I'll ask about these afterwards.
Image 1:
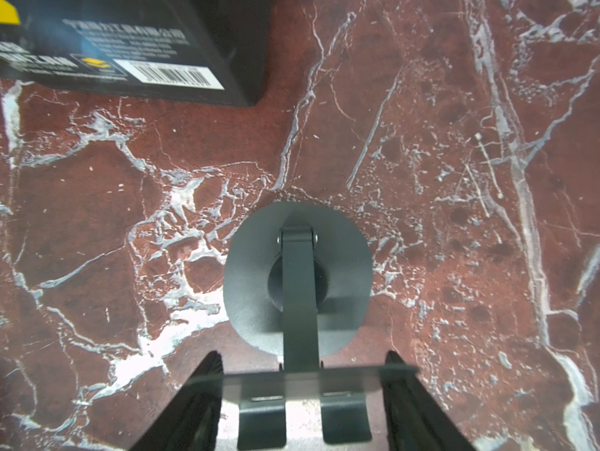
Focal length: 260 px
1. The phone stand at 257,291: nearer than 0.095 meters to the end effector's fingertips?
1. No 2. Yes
2
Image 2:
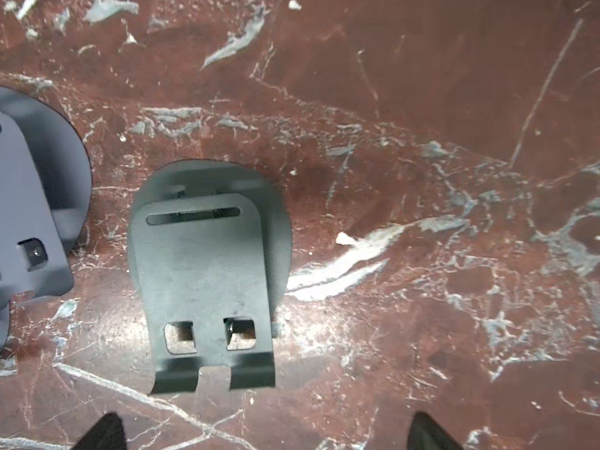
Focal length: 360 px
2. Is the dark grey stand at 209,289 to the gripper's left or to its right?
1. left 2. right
1
